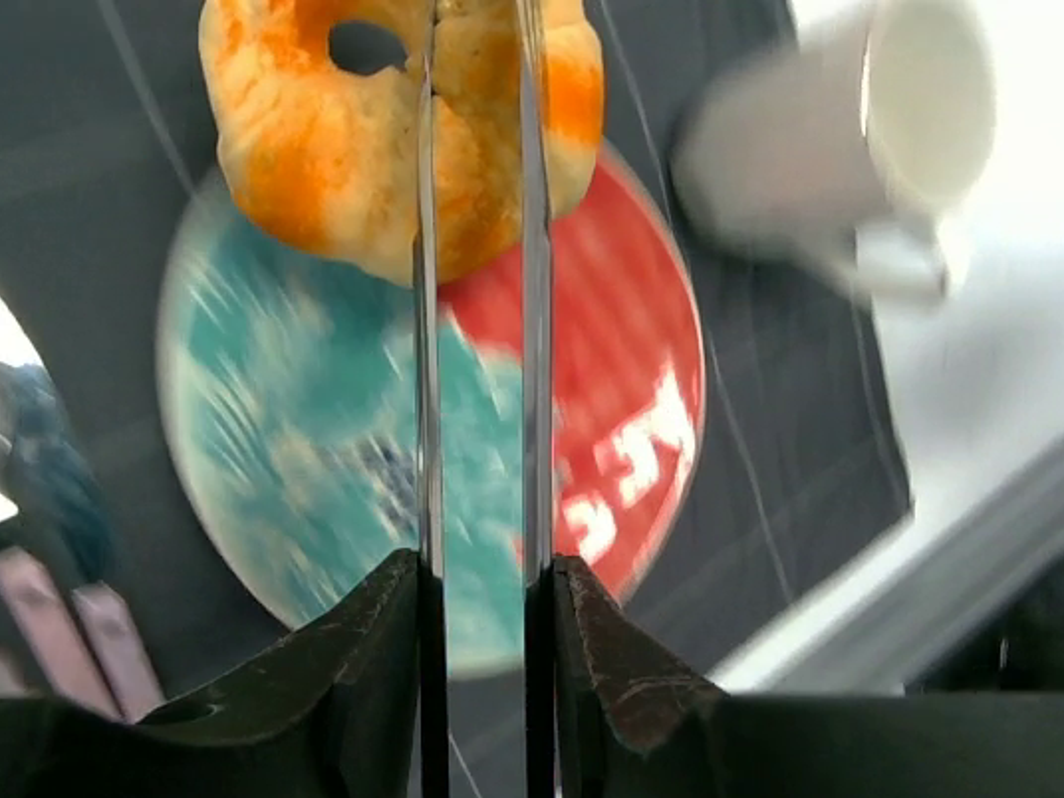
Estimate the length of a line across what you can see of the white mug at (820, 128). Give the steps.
Physical size ≈ 11.8 cm
Edge pixels: (699, 101), (984, 166)
Apparent size = √((984 − 699)² + (166 − 101)²) = 292 px
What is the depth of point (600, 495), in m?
0.336
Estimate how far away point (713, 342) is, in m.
0.375
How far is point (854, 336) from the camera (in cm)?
41.9
